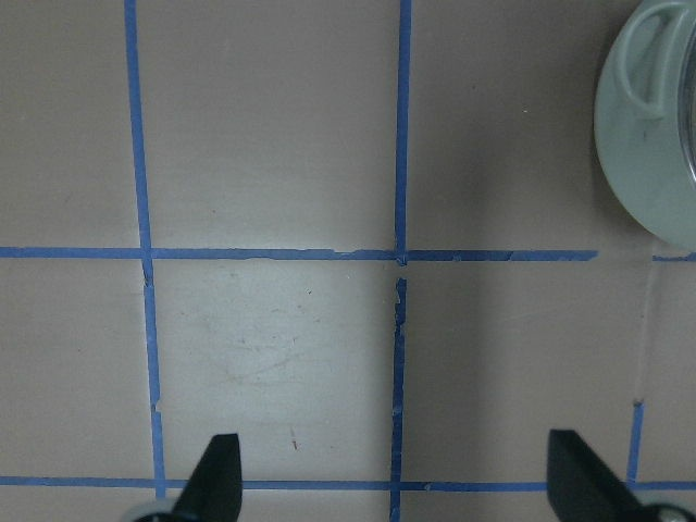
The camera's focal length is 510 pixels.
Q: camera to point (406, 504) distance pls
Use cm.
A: 50.6 cm
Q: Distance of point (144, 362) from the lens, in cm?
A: 48.2 cm
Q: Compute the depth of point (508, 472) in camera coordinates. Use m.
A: 0.501 m
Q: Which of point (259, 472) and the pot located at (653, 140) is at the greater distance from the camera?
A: point (259, 472)
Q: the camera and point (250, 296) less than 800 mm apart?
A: yes
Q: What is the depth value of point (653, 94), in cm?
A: 33.4 cm
